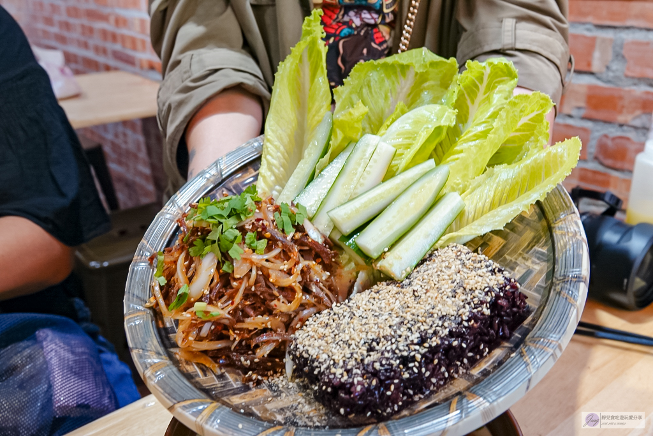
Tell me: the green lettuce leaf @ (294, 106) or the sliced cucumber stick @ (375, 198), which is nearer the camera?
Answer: The sliced cucumber stick.
